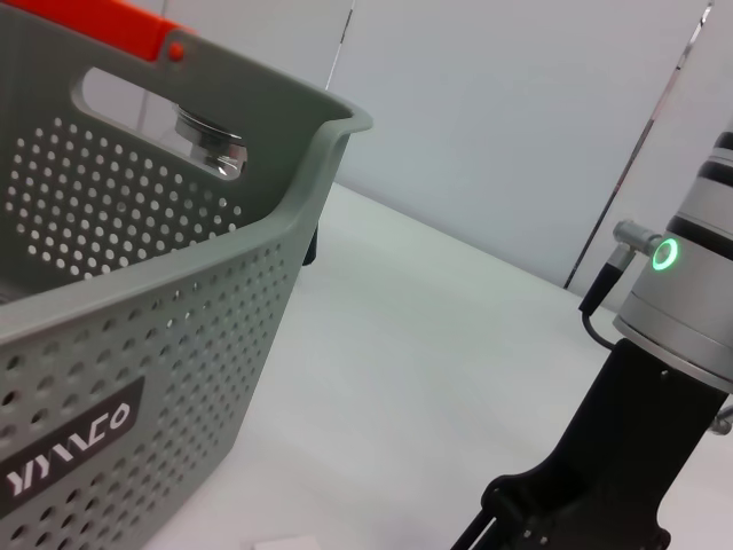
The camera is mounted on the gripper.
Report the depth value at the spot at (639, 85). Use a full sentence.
From the lens, the spot at (639, 85) is about 0.784 m away.

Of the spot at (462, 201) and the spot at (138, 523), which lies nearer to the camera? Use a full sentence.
Of the two, the spot at (462, 201) and the spot at (138, 523), the one nearest the camera is the spot at (138, 523).

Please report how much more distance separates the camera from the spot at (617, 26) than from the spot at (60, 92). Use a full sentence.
Along the optical axis, the spot at (617, 26) is offset behind the spot at (60, 92) by 0.387 m.

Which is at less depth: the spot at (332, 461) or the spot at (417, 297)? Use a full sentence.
Of the two, the spot at (332, 461) and the spot at (417, 297), the one nearest the camera is the spot at (332, 461).

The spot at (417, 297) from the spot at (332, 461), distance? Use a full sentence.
A string stretched from the spot at (417, 297) to the spot at (332, 461) would measure 0.287 m.

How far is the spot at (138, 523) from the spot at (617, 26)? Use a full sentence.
The spot at (138, 523) and the spot at (617, 26) are 0.731 m apart.

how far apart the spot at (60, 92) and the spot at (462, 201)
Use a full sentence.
The straight-line distance between the spot at (60, 92) and the spot at (462, 201) is 0.579 m.

